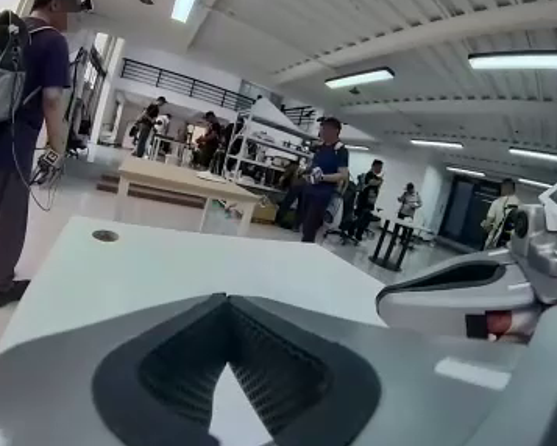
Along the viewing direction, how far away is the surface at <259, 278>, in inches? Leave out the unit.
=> 19.8
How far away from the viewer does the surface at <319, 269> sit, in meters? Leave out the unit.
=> 0.669
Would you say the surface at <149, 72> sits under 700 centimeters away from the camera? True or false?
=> true
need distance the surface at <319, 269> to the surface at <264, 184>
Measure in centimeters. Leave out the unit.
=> 394.2
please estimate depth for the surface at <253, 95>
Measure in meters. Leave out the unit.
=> 4.814
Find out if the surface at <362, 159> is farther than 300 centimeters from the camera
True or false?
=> true
